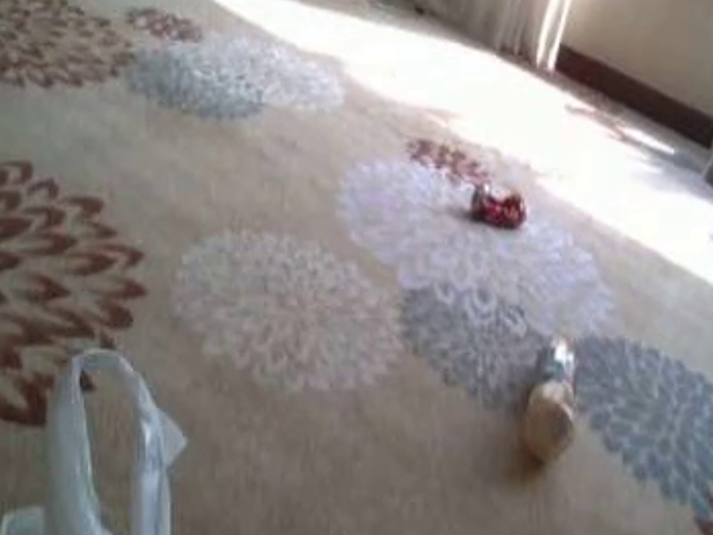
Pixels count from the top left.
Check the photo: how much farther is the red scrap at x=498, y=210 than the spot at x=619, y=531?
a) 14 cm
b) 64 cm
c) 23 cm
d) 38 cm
b)
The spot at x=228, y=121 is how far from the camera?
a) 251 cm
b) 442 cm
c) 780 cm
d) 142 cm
d)
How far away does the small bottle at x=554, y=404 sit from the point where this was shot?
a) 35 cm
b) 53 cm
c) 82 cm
c)
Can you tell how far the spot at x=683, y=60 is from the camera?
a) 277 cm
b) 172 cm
a)
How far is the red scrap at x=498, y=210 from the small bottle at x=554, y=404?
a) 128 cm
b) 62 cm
b)
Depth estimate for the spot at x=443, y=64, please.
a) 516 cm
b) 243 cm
b)
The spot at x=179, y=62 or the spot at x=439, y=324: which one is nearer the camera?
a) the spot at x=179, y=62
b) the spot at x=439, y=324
b)
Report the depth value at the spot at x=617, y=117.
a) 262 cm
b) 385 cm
a)
